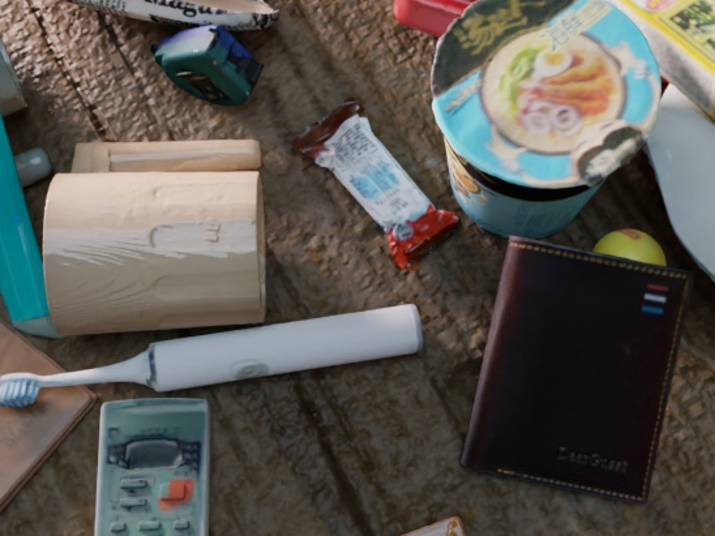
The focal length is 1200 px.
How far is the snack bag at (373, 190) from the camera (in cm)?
66.1
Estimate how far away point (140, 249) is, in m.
0.589
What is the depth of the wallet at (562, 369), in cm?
60.8
